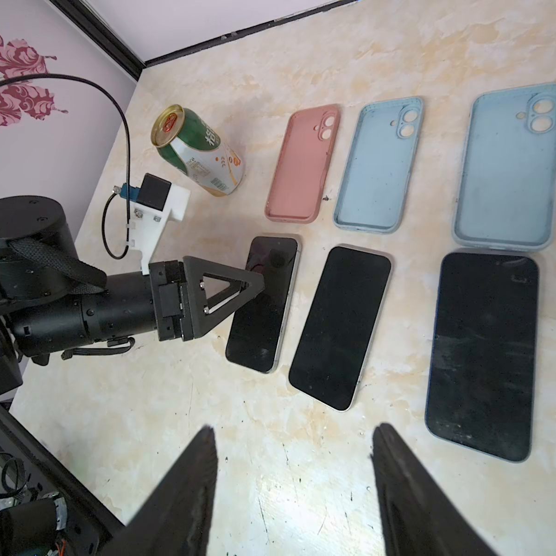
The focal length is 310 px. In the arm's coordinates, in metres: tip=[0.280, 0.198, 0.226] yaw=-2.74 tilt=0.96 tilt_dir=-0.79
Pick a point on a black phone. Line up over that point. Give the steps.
Black phone: pixel (480, 388)
Spot straight below the gripper: (412, 424)
Gap right in the image ≈ 0.056 m
Gap up in the image ≈ 0.025 m
Image right, in the arm's axes = (cos(yaw), sin(yaw)) = (cos(-2.74), sin(-2.74)) = (-0.920, -0.391)
Image up, in the arm's axes = (-sin(yaw), cos(yaw)) = (0.391, -0.920)
Move = gap right * image right + gap up * image up = 0.056 * (-0.920, -0.391) + 0.025 * (0.391, -0.920) = (-0.042, -0.045) m
Goal = tip + move = (0.280, 0.198) + (-0.042, -0.045) = (0.238, 0.153) m
Distance to move = sqrt((-0.042)^2 + (-0.045)^2) = 0.062 m
Already lined up (within 0.02 m)? 0.062 >= 0.02, so no
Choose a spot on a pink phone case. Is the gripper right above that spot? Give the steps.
Pink phone case: pixel (304, 157)
Spot straight below the gripper: (412, 424)
Gap right in the image ≈ -0.094 m
Gap up in the image ≈ 0.294 m
Image right, in the arm's axes = (cos(yaw), sin(yaw)) = (cos(-2.74), sin(-2.74)) = (-0.920, -0.391)
Image up, in the arm's axes = (-sin(yaw), cos(yaw)) = (0.391, -0.920)
Move = gap right * image right + gap up * image up = -0.094 * (-0.920, -0.391) + 0.294 * (0.391, -0.920) = (0.201, -0.234) m
Goal = tip + move = (0.280, 0.198) + (0.201, -0.234) = (0.481, -0.036) m
Distance to move = sqrt(0.201^2 + (-0.234)^2) = 0.308 m
Lined up (within 0.02 m)? 0.308 >= 0.02, so no
